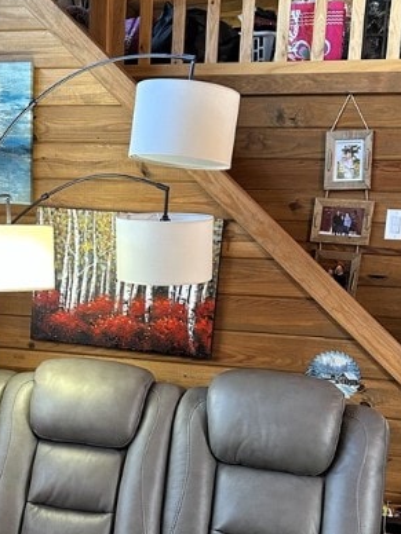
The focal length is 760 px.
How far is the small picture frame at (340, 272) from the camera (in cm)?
330.3
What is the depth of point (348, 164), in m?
3.18
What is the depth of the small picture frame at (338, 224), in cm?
327.5
